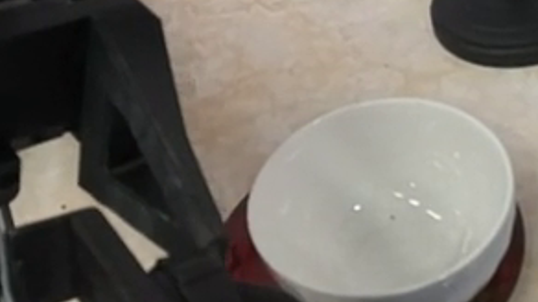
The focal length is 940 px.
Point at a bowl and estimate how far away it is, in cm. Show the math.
Pixel: (382, 212)
Edges: (249, 216), (514, 216)
Size in the image = 514 − 249 = 265 px
Actual size ≈ 11.9 cm
Distance from the camera = focal length × actual size ÷ size in the image = 940 × 11.9 ÷ 265 = 42.2 cm
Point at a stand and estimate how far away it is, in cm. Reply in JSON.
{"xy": [522, 2], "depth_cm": 55.8}
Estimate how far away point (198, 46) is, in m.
0.668
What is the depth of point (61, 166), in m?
0.615
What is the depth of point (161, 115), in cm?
26.3
